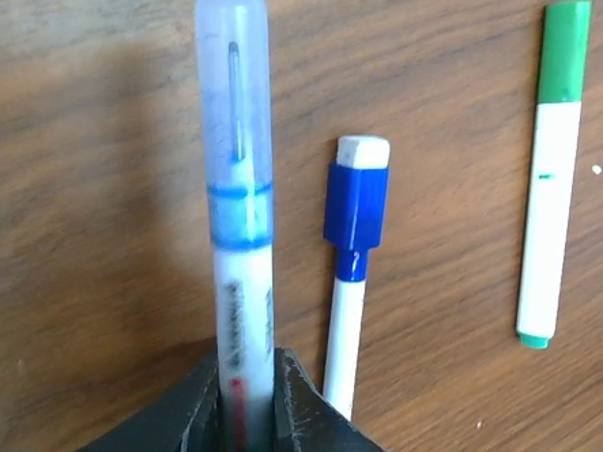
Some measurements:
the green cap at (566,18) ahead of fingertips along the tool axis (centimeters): 8.6
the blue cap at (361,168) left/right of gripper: right
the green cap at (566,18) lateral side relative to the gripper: right
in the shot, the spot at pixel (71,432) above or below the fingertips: below
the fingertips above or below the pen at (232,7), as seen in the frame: below
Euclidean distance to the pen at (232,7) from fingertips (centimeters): 9.3
